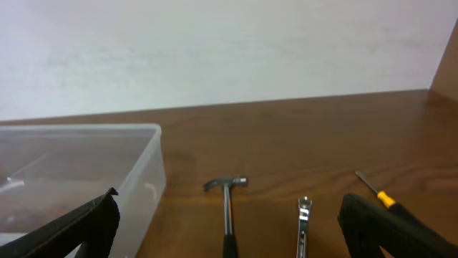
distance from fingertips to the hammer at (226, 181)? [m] That's about 0.274 meters.
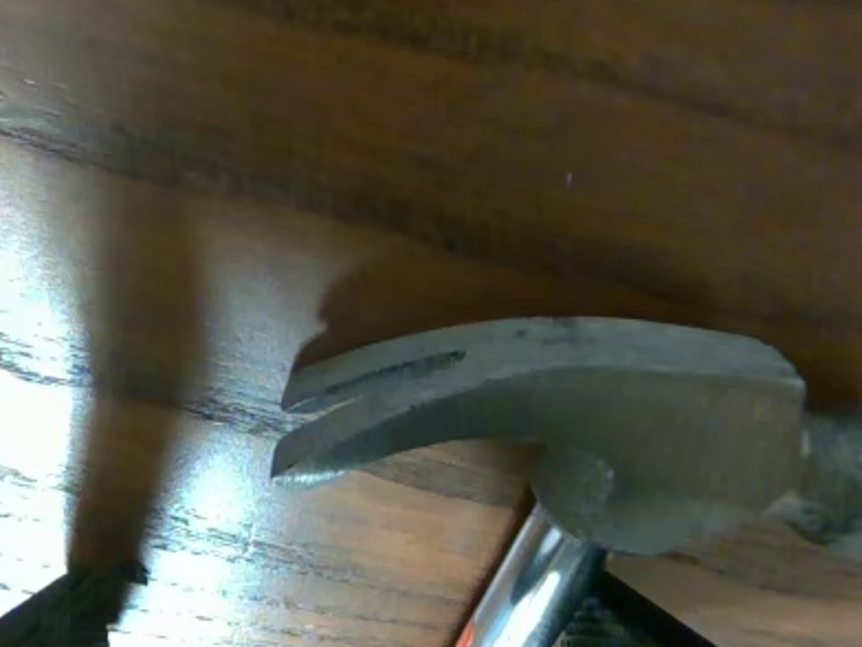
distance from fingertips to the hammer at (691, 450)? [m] That's about 0.053 meters.
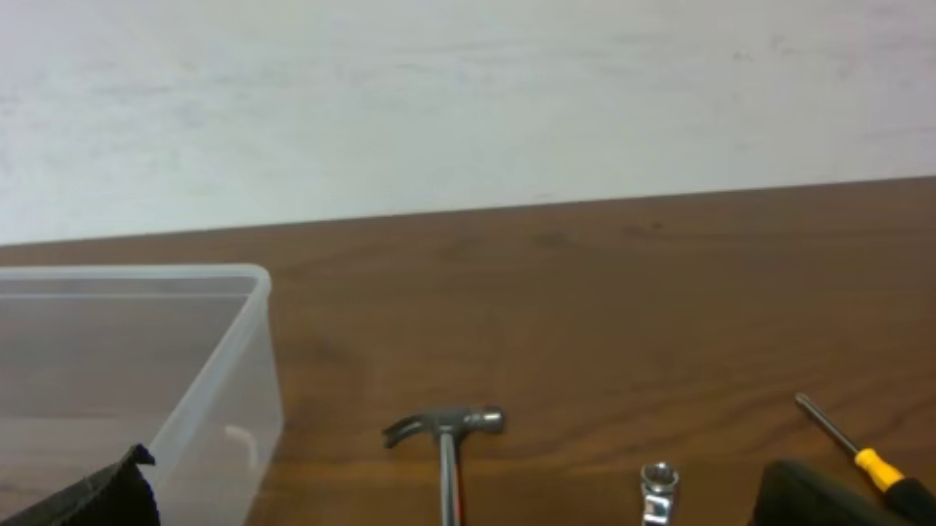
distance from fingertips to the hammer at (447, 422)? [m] That's about 0.271 meters.
